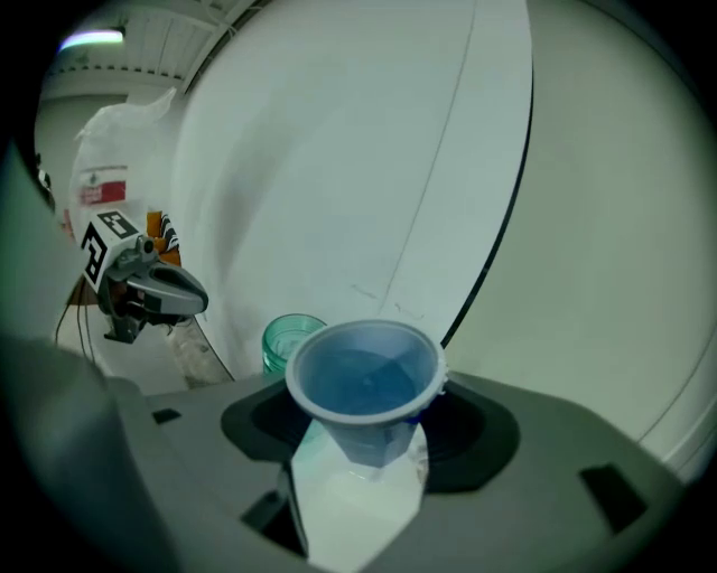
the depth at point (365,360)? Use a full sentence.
Point (365,360) lies at roughly 10.1 cm from the camera.

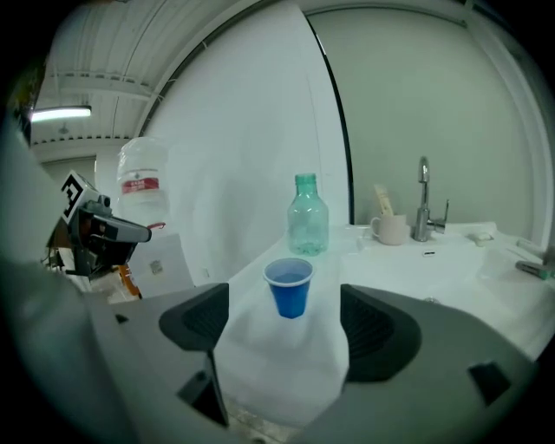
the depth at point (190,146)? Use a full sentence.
Point (190,146) lies at roughly 80.2 cm from the camera.

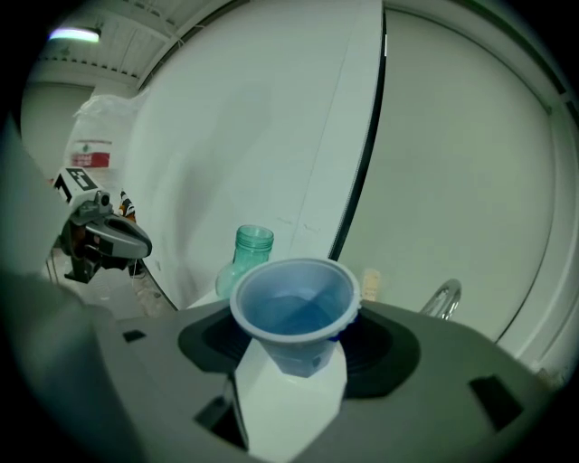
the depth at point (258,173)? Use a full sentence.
Point (258,173) lies at roughly 34.7 cm from the camera.

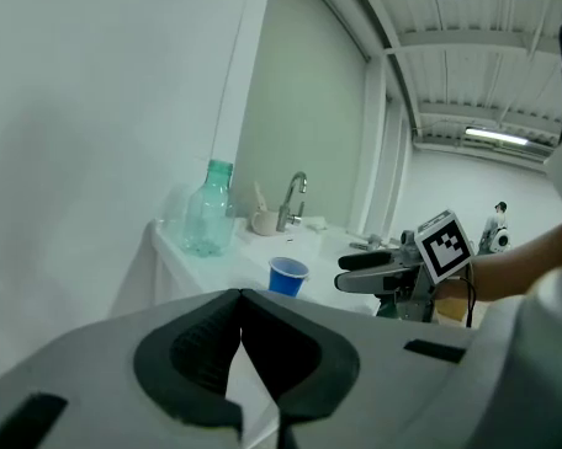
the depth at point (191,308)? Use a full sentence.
Point (191,308) lies at roughly 8.4 cm from the camera.

